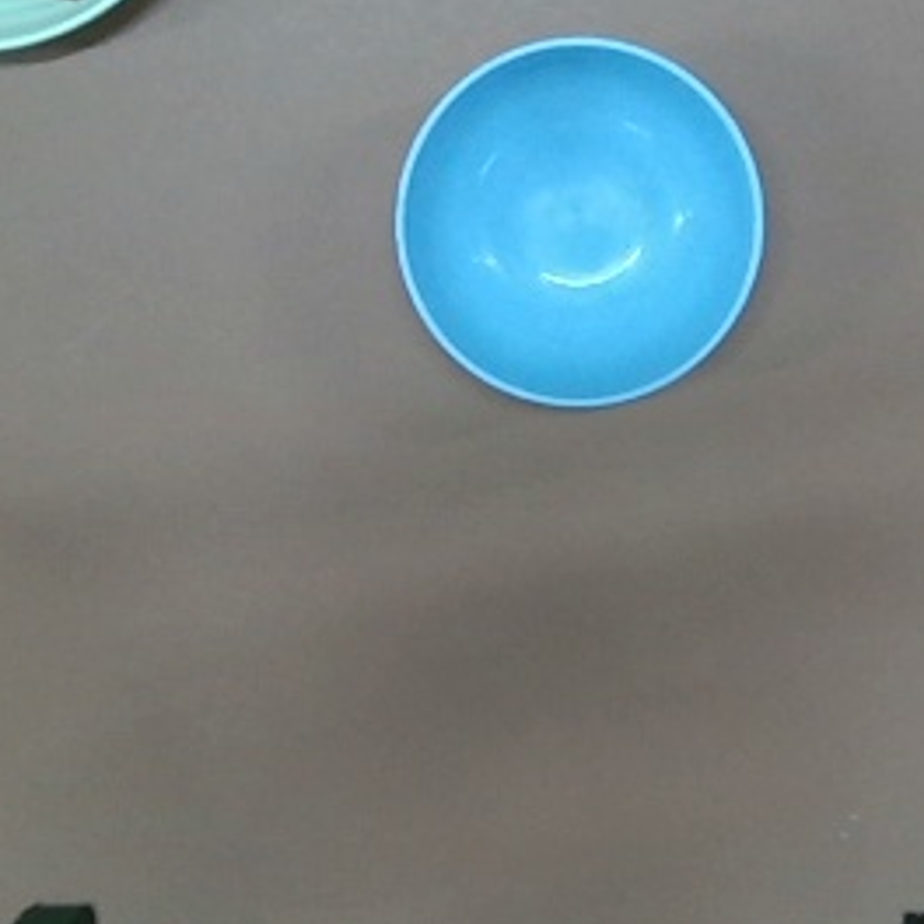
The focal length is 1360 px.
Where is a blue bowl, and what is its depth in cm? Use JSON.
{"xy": [575, 211], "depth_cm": 54.0}
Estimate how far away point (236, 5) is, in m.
0.530
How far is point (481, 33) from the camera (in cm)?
53.5
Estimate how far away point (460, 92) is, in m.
0.488
